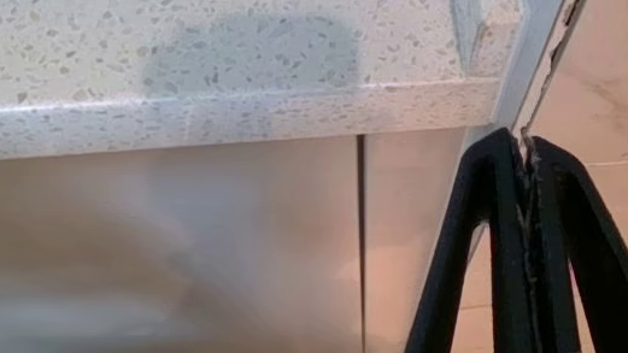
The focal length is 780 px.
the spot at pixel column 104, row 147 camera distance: 12.9 inches
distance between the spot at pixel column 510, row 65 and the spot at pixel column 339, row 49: 2.6 inches
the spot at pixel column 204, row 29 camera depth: 12.2 inches
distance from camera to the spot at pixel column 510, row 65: 11.5 inches
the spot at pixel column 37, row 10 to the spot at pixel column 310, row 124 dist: 4.3 inches
